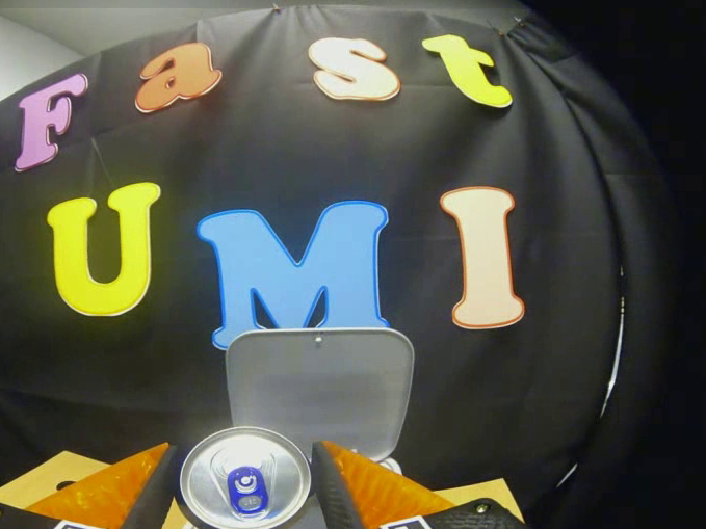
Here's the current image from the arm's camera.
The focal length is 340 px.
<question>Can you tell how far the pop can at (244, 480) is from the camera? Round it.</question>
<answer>10 cm</answer>
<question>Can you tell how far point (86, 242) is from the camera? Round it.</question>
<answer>51 cm</answer>
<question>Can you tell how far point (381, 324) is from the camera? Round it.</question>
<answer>59 cm</answer>
